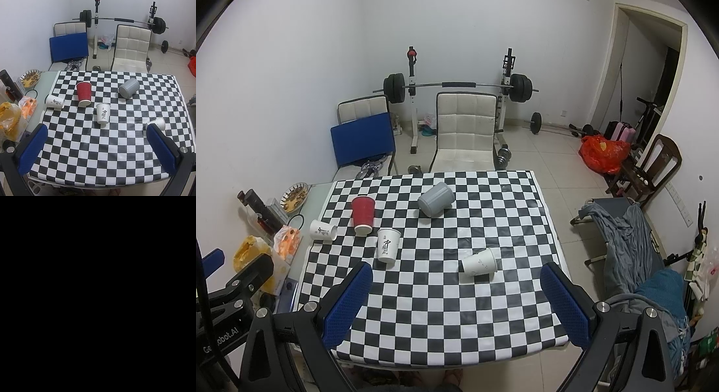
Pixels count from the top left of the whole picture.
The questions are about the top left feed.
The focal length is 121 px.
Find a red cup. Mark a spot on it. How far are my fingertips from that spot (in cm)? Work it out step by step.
Where the fingertips would meet: pixel (95, 120), depth ~ 13.1 cm
Red cup: pixel (84, 93), depth ~ 64.2 cm
Ahead = object depth - fingertip depth = 64.2 - 13.1 = 51.1 cm
Right of the fingertips ~ -6.4 cm
Down from the fingertips ~ -0.9 cm
Total distance = sqrt(ahead**2 + right**2 + down**2) = sqrt(51.1**2 + (-6.4)**2 + (-0.9)**2) = 51.5 cm
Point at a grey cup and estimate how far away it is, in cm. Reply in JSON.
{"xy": [129, 87], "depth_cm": 65.6}
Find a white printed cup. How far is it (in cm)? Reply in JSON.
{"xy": [103, 113], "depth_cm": 57.3}
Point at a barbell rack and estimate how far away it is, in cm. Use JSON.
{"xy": [121, 20], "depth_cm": 179.9}
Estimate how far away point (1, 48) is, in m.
0.55
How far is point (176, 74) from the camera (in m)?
1.93
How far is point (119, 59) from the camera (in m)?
1.45
